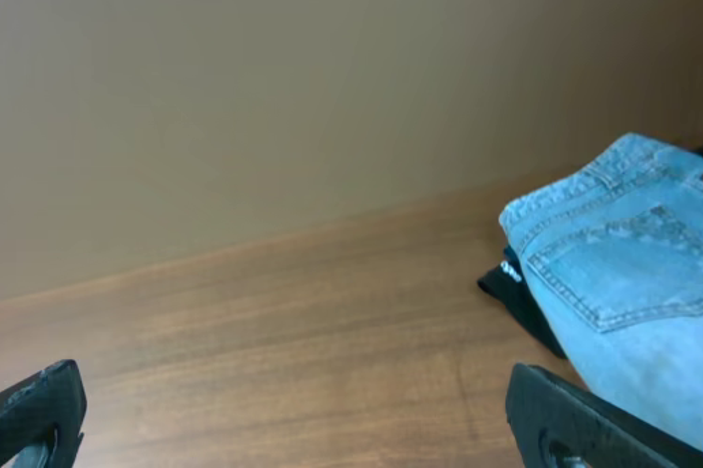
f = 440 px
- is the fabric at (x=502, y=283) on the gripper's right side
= yes
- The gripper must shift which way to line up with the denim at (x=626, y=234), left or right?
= right
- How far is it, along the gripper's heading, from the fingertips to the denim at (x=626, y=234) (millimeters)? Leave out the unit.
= 283
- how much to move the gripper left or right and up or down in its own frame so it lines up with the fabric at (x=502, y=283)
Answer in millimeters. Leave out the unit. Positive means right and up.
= (197, -171)
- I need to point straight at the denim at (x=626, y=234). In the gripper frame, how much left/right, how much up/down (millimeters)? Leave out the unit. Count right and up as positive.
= (286, -102)
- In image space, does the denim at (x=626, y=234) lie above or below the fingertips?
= above
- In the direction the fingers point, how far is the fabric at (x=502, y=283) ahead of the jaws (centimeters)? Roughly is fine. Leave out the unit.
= 31
